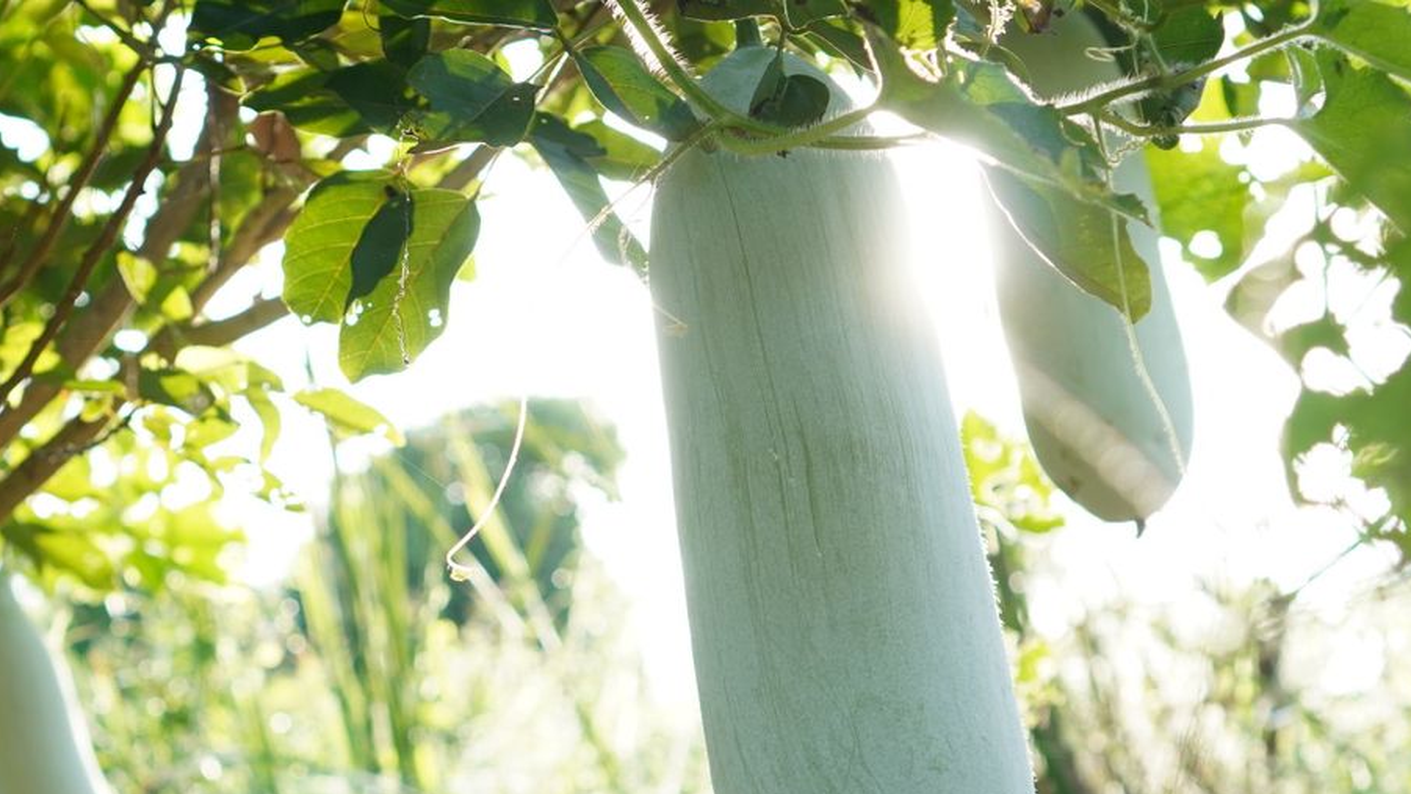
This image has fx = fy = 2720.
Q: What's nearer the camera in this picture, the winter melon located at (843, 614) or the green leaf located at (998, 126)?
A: The green leaf
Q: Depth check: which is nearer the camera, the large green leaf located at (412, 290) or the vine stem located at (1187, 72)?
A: The vine stem
